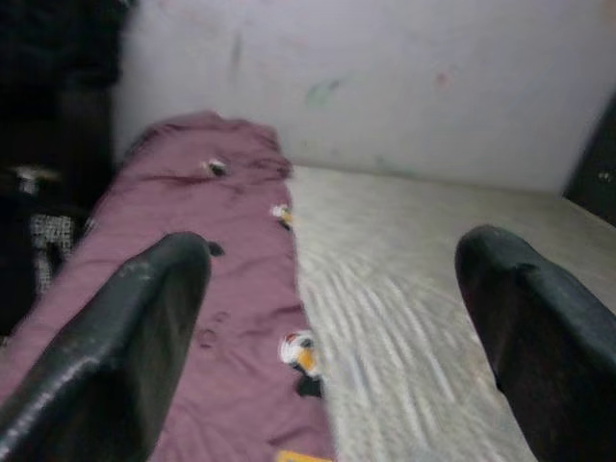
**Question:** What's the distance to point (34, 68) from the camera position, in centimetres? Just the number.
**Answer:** 86.9

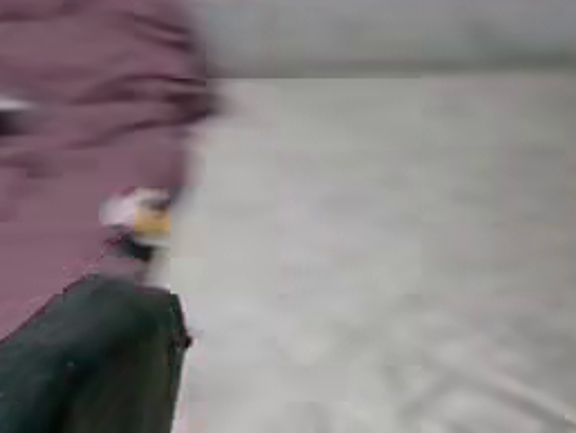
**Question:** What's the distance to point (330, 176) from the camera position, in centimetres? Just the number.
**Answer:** 102.6

